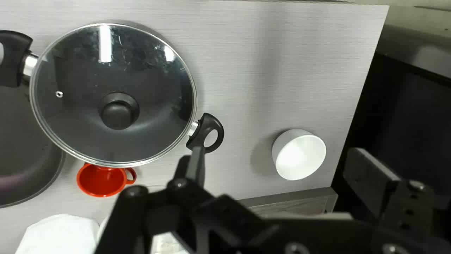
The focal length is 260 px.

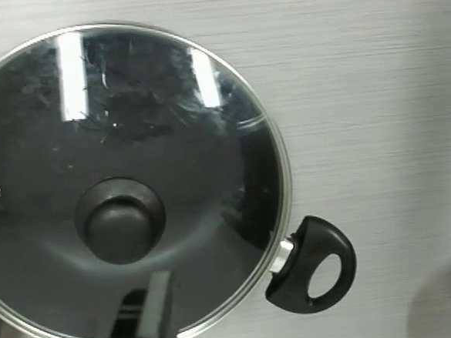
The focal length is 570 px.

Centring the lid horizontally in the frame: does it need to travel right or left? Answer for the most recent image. right
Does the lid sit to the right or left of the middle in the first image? left
